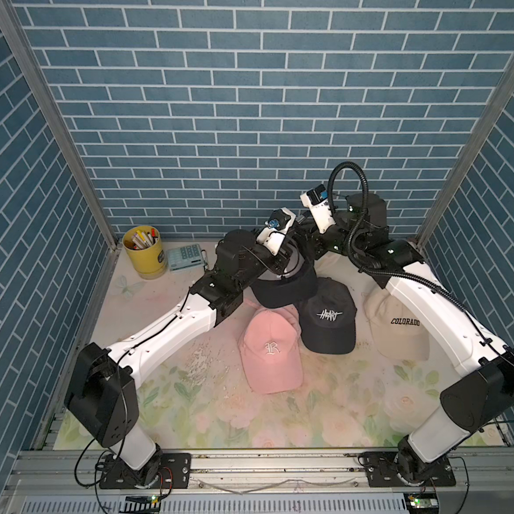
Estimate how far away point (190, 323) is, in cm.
53.1
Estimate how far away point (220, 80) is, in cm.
83.3
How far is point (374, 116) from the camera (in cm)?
90.8
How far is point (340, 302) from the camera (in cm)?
98.1
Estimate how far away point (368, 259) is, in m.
0.56
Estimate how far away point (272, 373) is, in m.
0.89
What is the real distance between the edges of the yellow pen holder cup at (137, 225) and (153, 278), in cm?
18.3
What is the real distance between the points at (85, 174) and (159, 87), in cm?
38.3
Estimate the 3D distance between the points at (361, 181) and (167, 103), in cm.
62.3
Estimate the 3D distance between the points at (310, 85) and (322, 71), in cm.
4.2
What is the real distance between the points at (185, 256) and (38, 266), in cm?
44.8
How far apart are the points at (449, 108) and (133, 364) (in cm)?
101.4
